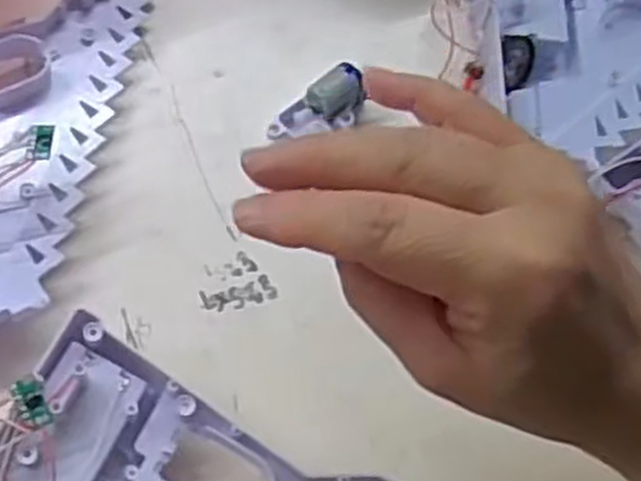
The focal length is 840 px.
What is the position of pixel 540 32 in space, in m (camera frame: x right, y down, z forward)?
(0.100, -0.096, 0.402)

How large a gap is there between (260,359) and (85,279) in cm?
7.9

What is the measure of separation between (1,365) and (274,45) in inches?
7.84

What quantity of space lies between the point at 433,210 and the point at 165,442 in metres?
0.147

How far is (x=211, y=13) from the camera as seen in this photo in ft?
1.341

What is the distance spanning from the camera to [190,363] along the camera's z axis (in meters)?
0.337

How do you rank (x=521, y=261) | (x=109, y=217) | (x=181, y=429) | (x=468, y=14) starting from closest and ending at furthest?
(x=521, y=261) < (x=181, y=429) < (x=109, y=217) < (x=468, y=14)

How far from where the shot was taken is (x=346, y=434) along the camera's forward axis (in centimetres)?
33.3

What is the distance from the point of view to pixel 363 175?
0.225 metres

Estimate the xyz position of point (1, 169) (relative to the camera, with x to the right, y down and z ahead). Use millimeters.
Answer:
(-134, -30, 338)

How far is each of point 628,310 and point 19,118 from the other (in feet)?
0.831

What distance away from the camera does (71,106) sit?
0.363 meters

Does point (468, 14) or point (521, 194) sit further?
point (468, 14)

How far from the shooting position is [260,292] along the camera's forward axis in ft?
1.153

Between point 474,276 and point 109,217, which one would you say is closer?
point 474,276

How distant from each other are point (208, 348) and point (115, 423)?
5.2 centimetres

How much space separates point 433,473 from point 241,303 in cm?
9.7

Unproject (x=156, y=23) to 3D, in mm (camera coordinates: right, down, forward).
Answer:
(-80, -106, 398)

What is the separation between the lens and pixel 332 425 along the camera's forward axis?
0.334 metres

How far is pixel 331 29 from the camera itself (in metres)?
0.417

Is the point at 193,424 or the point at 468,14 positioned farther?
the point at 468,14

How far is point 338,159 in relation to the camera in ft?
0.744

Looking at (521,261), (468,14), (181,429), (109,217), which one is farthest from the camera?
(468,14)
